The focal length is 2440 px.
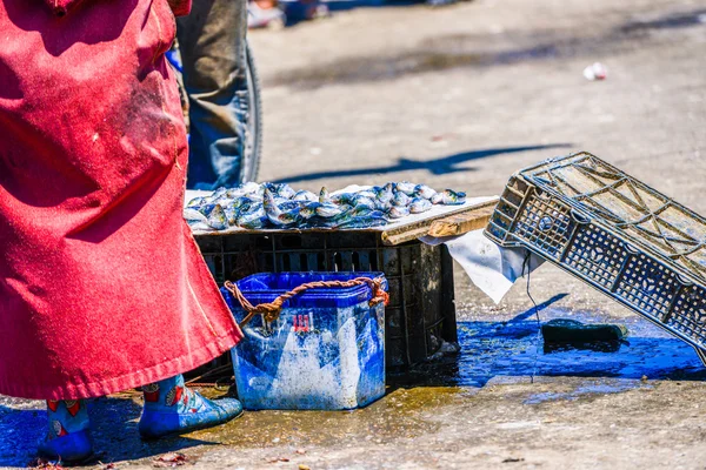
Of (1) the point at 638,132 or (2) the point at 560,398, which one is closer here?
(2) the point at 560,398

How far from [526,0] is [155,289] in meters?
31.6

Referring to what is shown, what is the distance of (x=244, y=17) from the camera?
13367 millimetres

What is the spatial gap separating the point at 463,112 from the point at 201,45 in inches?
367

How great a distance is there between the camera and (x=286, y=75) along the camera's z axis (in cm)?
2875

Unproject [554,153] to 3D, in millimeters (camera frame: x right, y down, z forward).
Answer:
(1451, -588, 17578)

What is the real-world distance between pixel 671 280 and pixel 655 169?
757 centimetres

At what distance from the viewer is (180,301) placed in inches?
309

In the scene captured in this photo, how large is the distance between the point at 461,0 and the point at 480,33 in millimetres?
6429

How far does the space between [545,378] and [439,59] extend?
20178mm

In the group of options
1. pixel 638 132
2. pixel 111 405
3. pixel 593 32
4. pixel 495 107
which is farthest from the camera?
pixel 593 32

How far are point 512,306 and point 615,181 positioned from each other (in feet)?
5.42

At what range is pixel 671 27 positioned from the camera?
30.4m

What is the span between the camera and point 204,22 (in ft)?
43.0

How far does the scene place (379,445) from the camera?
776 cm

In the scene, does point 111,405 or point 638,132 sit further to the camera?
point 638,132

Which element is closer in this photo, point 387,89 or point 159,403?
point 159,403

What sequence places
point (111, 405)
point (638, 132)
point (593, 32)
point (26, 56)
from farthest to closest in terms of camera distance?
point (593, 32) > point (638, 132) > point (111, 405) > point (26, 56)

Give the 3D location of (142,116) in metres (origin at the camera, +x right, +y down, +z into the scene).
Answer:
(-0.66, -0.37, 7.64)

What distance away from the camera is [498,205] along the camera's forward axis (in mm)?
8500

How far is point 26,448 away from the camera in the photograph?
27.5ft

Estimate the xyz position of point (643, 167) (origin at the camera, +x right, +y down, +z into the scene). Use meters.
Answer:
(1.93, -0.45, 16.28)

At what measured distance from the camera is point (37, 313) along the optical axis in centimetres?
756
